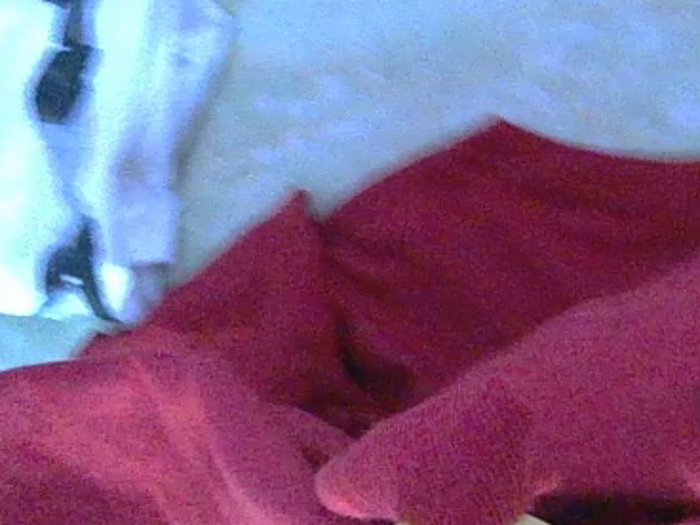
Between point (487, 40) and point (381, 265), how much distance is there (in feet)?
0.404

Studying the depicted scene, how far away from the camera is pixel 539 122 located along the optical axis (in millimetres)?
340

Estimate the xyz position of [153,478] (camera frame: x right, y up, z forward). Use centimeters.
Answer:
(-6.1, -6.8, 24.4)

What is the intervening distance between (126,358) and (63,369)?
24mm

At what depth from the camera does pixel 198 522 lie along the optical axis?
0.242 metres

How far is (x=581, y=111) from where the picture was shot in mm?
328

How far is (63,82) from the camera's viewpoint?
1.667ft

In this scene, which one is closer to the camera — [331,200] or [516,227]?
[516,227]

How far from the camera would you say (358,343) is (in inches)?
14.52

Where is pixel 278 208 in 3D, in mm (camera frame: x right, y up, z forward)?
(-38, 30, 423)

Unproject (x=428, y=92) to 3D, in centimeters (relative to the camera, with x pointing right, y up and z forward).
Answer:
(4.1, 8.7, 37.6)

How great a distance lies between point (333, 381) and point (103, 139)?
0.219 m

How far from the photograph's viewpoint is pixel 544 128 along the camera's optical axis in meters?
0.338

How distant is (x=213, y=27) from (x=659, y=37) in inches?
10.41

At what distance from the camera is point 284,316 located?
0.380 metres

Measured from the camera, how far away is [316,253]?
39.5cm

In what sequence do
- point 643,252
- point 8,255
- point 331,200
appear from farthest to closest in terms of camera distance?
point 8,255, point 331,200, point 643,252

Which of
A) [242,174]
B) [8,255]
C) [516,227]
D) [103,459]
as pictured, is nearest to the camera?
[103,459]

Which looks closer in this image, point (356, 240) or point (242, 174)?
point (356, 240)

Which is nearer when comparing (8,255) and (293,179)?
(293,179)

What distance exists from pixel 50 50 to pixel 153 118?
118mm

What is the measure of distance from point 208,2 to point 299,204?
15.0 centimetres

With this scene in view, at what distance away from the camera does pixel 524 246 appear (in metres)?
0.332
